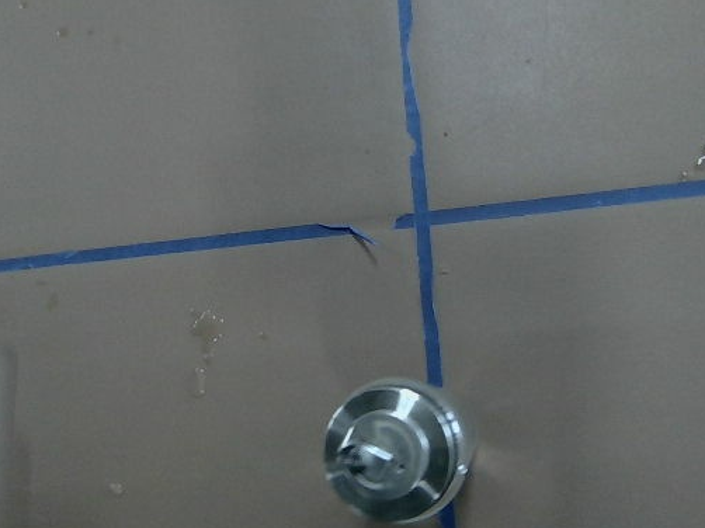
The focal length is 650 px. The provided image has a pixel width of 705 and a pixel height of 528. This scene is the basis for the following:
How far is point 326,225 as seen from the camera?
0.45 m

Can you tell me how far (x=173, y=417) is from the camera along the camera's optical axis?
44.4cm

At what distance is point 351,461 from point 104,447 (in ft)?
0.88

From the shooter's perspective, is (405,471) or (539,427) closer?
(405,471)

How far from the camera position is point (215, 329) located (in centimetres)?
44.9

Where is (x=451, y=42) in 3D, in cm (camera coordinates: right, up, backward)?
(6.9, 15.5, -45.4)

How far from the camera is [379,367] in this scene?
423mm

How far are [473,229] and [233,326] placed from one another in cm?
17.6

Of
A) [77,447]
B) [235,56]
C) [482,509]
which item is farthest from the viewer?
[235,56]

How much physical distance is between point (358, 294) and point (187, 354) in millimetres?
127

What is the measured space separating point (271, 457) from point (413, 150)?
0.741ft

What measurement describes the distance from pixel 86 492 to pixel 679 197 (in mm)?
437

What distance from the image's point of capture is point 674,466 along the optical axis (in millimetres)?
380

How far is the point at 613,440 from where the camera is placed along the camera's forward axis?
38.9 cm

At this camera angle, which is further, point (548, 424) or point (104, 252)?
point (104, 252)

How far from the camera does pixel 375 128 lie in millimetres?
453

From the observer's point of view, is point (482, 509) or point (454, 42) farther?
point (454, 42)

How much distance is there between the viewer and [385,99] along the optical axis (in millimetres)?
456

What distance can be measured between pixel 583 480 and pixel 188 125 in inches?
14.20

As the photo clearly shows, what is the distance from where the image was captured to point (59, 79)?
0.51 m

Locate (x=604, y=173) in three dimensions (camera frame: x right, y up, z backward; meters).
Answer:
(0.162, 0.058, -0.418)

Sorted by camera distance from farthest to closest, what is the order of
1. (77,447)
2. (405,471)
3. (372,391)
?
1. (77,447)
2. (372,391)
3. (405,471)

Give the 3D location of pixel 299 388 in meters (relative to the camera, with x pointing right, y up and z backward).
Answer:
(-0.035, -0.082, -0.431)
